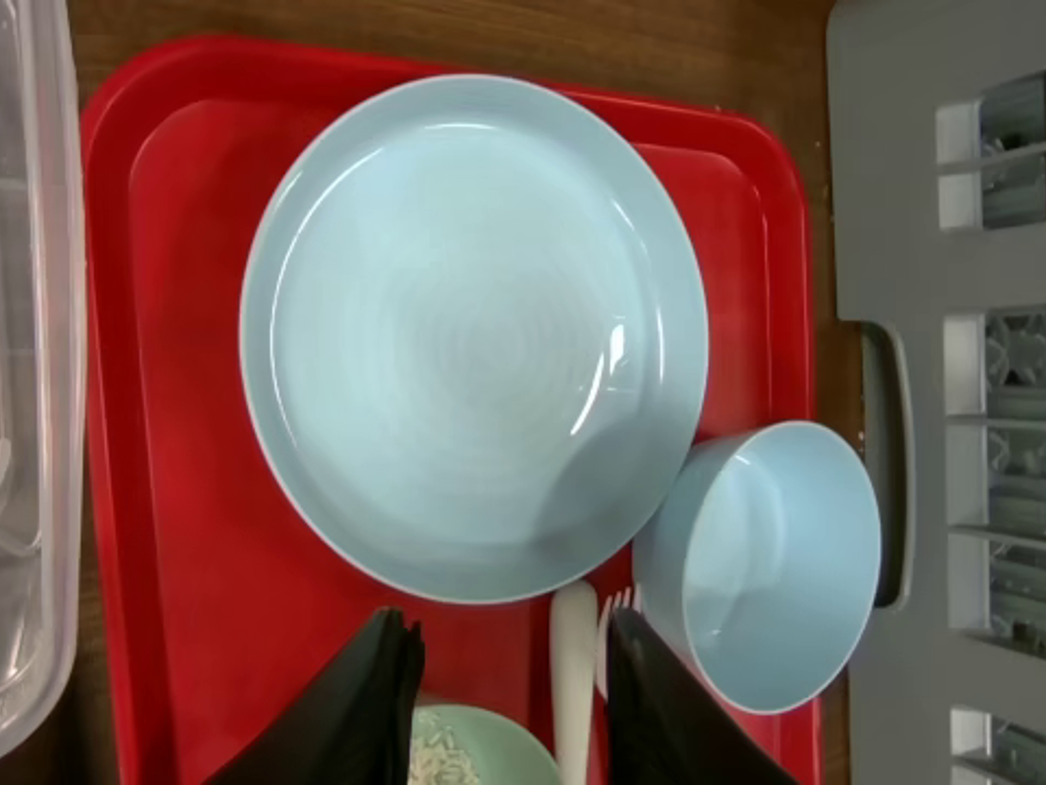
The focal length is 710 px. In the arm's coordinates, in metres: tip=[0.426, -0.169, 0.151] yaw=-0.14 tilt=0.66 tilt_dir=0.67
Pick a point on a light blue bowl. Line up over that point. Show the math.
Light blue bowl: at (757, 548)
Where the gripper would land: (296, 502)
Gap right in the image ≈ 0.218 m
Gap up in the image ≈ -0.038 m
Image right, in the arm's axes = (cos(yaw), sin(yaw)) = (cos(-0.14), sin(-0.14)) = (0.990, -0.140)
Image up, in the arm's axes = (-sin(yaw), cos(yaw)) = (0.140, 0.990)
Move = gap right × image right + gap up × image up = 0.218 × (0.990, -0.140) + (-0.038) × (0.140, 0.990) = (0.210, -0.068) m
Goal = tip + move = (0.426, -0.169) + (0.210, -0.068) = (0.636, -0.237) m
Distance to move = √(0.210² + (-0.068)²) = 0.221 m
Already lined up (within 0.02 m)? 0.221 ≥ 0.02, so no
